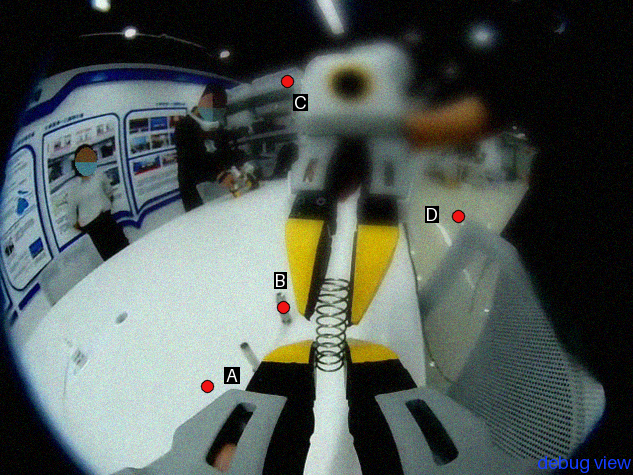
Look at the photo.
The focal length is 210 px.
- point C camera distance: 183.7 cm
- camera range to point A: 20.2 cm
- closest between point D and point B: point B
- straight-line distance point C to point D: 284.9 cm
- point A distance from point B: 17.0 cm
